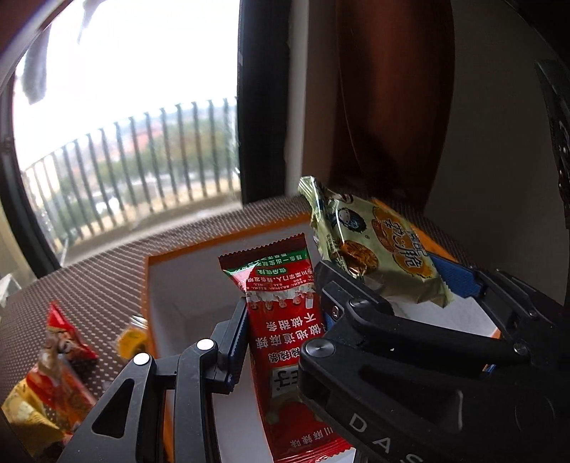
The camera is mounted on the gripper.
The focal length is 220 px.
(1) Tell me the distance from the viewpoint to the long red snack pack at (285, 320). Reply in plain English. Answer "null" if you can't see it.
Solution: The photo places the long red snack pack at (285, 320) at a depth of 9.8 centimeters.
(2) Estimate the camera's range to the point at (355, 95). Reply in plain English.
Solution: The depth of the point at (355, 95) is 36.0 centimeters.
(3) Tell me the distance between the camera and the point at (150, 381). Reply in plain English.
Solution: Looking through the camera, the point at (150, 381) is about 5.4 centimeters away.
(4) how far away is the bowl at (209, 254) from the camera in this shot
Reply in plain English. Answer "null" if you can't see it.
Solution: null
